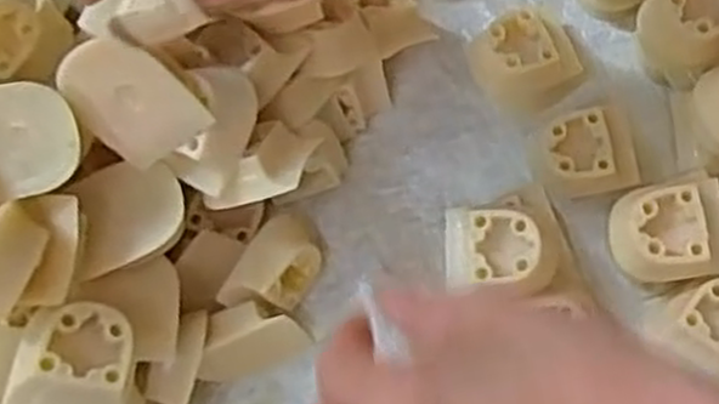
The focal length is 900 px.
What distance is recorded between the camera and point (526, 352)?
0.262 metres

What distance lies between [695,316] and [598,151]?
3.34 inches

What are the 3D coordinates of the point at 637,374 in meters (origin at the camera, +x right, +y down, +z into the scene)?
(0.081, 0.051, 0.252)

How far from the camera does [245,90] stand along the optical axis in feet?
1.142

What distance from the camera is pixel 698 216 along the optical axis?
33.3cm

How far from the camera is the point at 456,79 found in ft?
1.399

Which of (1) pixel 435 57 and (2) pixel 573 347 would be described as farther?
(1) pixel 435 57

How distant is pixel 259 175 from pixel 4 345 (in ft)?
0.350

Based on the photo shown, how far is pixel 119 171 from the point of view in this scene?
1.185ft

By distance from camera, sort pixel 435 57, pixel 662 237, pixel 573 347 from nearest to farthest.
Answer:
1. pixel 573 347
2. pixel 662 237
3. pixel 435 57

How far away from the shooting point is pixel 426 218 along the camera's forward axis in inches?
16.16

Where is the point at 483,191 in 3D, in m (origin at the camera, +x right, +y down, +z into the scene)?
(0.058, -0.005, 0.410)

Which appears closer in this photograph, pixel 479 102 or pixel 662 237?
pixel 662 237

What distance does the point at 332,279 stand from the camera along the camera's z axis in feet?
1.346

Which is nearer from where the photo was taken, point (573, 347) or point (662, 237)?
point (573, 347)

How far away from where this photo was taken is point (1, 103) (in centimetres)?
33.8

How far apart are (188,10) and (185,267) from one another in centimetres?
13.7

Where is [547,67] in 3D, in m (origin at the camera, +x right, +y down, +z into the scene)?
(0.083, -0.060, 0.388)

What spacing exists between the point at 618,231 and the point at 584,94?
0.099 m

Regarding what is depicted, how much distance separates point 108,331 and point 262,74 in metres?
0.112

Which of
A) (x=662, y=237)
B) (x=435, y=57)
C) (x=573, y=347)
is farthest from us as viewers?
(x=435, y=57)

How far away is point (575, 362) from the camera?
0.844 feet

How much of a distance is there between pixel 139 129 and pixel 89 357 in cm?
8.3
